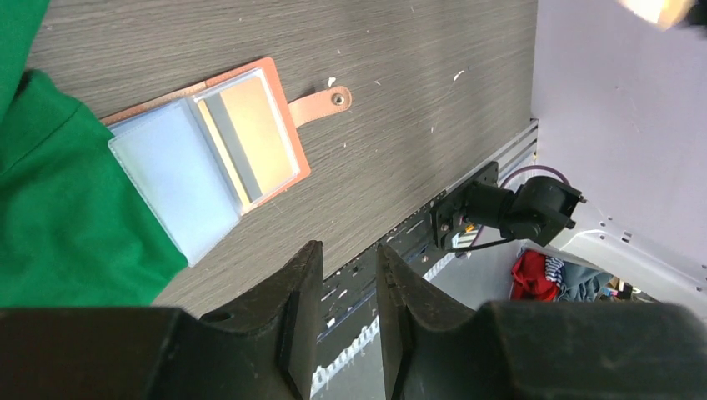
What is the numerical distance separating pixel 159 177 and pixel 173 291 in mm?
94

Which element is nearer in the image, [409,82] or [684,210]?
[409,82]

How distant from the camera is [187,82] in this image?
0.788ft

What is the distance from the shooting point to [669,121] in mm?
599

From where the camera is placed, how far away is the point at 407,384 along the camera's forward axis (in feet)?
0.221

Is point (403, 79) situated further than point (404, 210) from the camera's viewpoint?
No

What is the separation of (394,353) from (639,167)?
0.784 meters

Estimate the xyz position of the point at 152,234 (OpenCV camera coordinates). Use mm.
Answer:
(-124, 20, 221)

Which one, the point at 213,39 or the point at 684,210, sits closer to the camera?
the point at 213,39

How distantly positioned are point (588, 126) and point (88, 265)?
79.2cm

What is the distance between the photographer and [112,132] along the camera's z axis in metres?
0.206

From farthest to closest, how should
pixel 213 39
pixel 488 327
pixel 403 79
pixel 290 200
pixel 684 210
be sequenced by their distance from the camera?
pixel 684 210 > pixel 403 79 > pixel 290 200 > pixel 213 39 > pixel 488 327

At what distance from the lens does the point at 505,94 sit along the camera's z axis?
612mm

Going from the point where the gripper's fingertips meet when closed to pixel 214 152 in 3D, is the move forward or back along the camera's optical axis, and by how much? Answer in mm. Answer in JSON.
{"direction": "forward", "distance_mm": 104}

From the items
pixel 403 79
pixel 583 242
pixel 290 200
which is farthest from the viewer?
pixel 583 242

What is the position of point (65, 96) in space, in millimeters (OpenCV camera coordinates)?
(-152, -56, 189)

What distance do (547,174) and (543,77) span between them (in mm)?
211

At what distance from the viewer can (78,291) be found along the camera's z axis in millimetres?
194

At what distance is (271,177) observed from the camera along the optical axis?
0.966 ft

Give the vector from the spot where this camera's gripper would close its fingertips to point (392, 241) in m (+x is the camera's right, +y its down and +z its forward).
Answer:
(0.052, 0.031, 0.309)

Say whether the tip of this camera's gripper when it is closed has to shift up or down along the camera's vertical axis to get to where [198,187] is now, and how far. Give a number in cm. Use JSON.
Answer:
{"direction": "up", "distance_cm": 2.8}

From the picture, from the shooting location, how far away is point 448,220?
53.3 centimetres

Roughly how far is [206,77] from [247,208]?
0.326 ft

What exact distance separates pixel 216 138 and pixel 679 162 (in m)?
0.754

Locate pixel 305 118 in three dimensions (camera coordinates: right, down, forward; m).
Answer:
(-0.041, -0.073, 0.312)

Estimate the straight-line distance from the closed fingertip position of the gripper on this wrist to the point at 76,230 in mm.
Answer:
157

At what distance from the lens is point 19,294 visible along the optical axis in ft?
0.569
